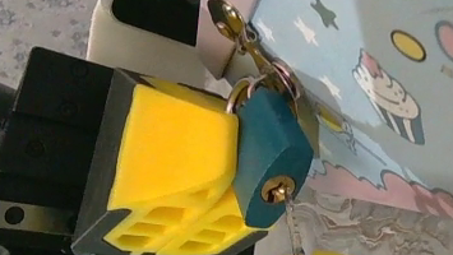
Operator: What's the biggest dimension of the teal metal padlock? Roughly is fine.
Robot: approx. 3 cm
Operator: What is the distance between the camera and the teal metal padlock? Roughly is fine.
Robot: approx. 11 cm
